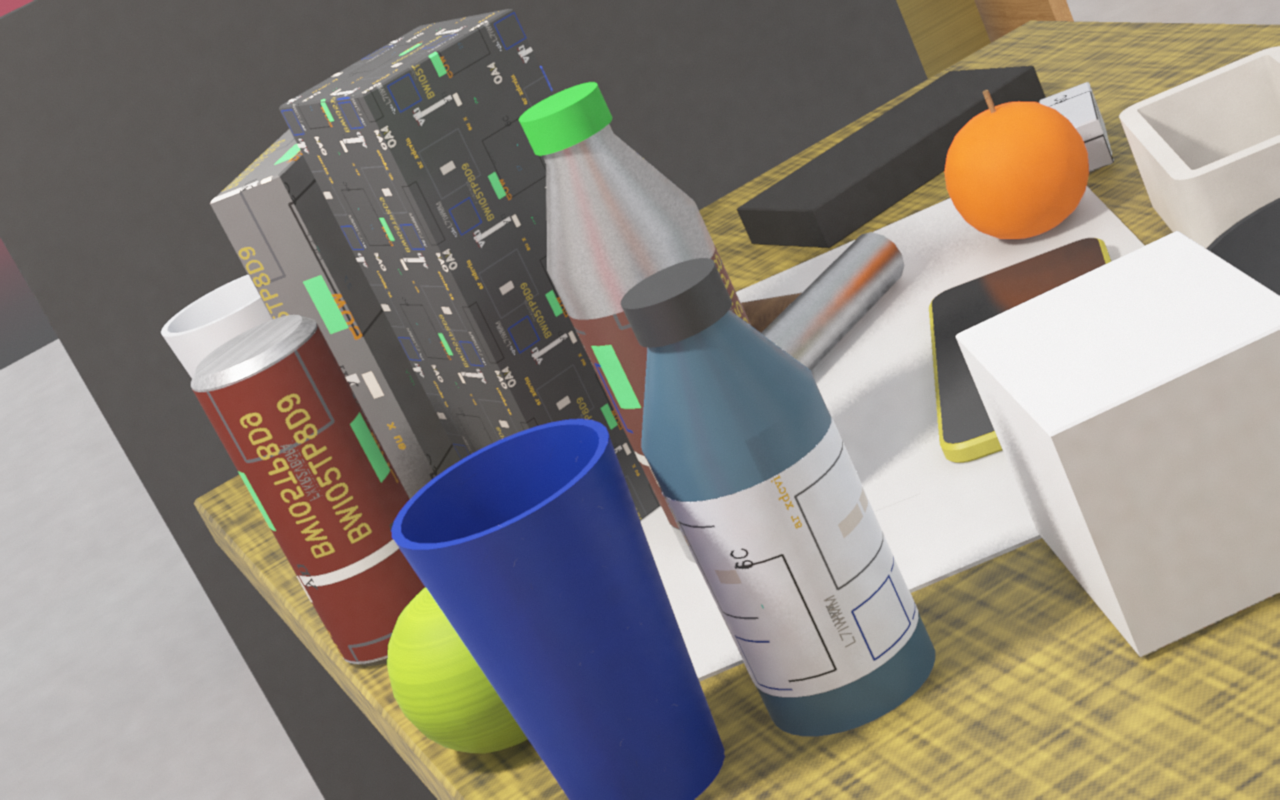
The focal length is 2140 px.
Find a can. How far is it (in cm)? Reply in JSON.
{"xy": [314, 476], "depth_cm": 80.6}
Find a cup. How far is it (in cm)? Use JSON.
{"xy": [566, 611], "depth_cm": 61.4}
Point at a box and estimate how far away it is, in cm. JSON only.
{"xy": [1146, 433], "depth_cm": 58.9}
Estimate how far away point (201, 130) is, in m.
1.28
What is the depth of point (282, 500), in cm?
81.1
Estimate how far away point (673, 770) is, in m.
0.64
